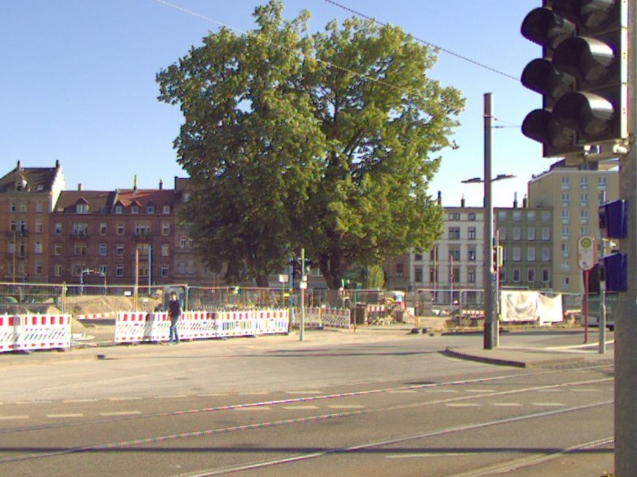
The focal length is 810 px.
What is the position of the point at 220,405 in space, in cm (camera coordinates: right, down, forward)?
(-130, 212, 1045)

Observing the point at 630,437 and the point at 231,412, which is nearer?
the point at 630,437

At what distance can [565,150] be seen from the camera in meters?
4.73

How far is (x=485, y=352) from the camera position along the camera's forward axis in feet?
67.2

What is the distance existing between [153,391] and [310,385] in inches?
101

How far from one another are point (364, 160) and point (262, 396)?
46.3m

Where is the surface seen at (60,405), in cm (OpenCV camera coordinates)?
(-334, 209, 1003)

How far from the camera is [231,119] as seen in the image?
170 feet

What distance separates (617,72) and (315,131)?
157 feet

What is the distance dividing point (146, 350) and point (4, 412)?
1281 cm

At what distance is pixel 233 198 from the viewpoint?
173 feet

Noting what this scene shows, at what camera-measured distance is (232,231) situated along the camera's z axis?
5207 centimetres

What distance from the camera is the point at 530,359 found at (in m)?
19.4

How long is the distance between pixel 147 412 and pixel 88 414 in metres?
0.74

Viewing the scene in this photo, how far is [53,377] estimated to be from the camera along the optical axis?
13.9 meters

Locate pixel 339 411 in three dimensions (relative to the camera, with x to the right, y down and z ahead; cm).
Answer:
(26, 213, 1037)

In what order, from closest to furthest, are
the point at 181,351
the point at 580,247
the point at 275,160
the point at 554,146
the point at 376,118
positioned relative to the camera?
the point at 554,146, the point at 181,351, the point at 580,247, the point at 275,160, the point at 376,118

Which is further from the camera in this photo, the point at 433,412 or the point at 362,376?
the point at 362,376

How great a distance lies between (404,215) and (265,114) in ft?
43.9

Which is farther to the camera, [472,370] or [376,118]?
[376,118]

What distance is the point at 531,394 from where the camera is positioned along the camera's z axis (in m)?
12.6

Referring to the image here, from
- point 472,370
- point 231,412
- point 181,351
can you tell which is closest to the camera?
point 231,412

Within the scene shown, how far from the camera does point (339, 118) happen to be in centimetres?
5738
